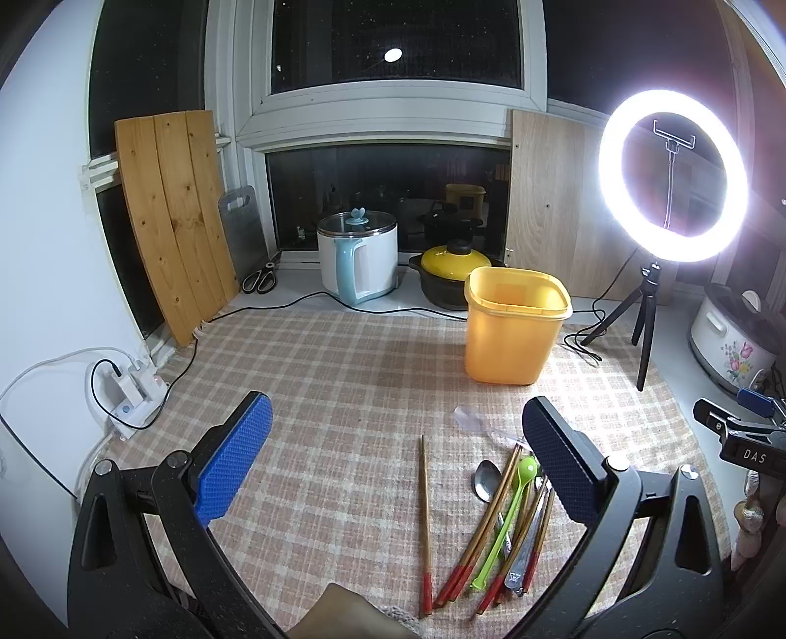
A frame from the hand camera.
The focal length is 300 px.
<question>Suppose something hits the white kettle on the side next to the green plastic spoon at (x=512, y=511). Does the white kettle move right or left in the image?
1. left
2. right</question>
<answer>1</answer>
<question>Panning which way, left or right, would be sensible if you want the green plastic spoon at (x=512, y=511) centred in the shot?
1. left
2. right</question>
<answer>2</answer>
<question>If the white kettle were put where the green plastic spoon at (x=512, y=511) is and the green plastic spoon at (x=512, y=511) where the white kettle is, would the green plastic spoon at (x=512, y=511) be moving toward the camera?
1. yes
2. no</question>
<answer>2</answer>
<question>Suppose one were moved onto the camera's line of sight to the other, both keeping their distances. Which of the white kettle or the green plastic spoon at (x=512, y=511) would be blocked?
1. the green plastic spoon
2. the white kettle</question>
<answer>2</answer>
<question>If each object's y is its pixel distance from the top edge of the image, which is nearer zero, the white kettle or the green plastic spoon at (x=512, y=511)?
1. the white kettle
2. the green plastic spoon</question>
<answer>1</answer>
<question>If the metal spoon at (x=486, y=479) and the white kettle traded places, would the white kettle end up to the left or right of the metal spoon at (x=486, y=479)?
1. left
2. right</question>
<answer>2</answer>
